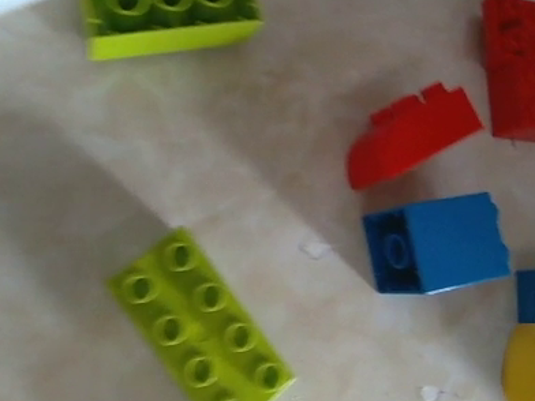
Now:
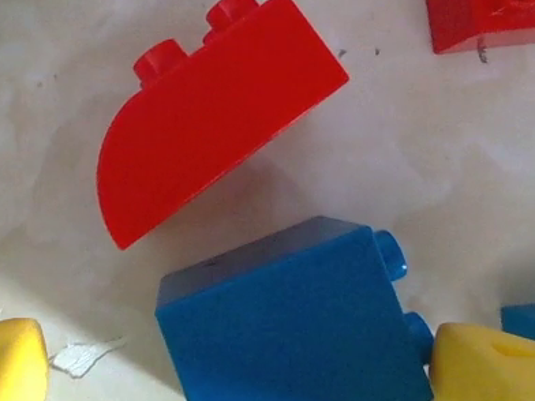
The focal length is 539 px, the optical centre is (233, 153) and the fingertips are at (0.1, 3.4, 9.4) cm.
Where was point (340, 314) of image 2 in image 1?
[476, 224]
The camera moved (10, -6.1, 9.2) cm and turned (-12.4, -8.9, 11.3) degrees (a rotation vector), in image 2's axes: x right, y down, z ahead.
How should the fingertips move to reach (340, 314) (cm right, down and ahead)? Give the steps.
In image 1: (476, 224)
Lens distortion: small
Corrected for the turn = (476, 224) rotated by (12.4, 8.9, -11.3) degrees = (585, 46)
Parallax in y = 46 − 314 = -268 px
Pixels from centre = 46 − 153 = -107 px
Depth = (focal length × move down − pixels from centre × move ahead) / parallax = (539 × (-6.1) − (-107) × 9.2) / (-268) = (-3287.9 − (-984.4)) / (-268) = -2303.5 / (-268) = 8.6 cm
Right of the camera = (x − centre x) × depth / focal length = (340 − 233) × 8.6 / 539 = 1.7 cm
Down from the camera = (y − centre y) × depth / focal length = (314 − 153) × 8.6 / 539 = 2.6 cm
From the fingertips = (right, down, depth) − fingertips = (1.7, 2.6, 8.6) − (0.1, 3.4, 9.4) = (1.6, -0.8, -0.8) cm
Would closing now pinch that exact spot? maybe
